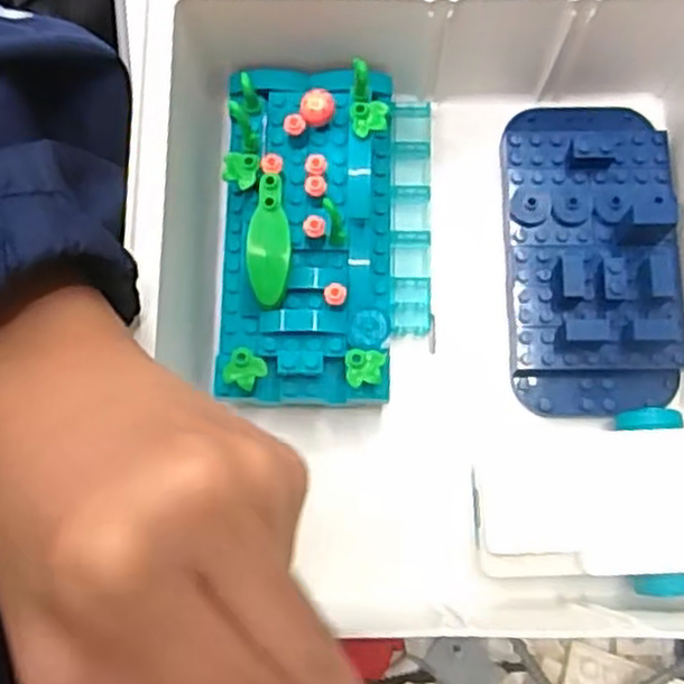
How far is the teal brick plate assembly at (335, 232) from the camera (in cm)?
31.3
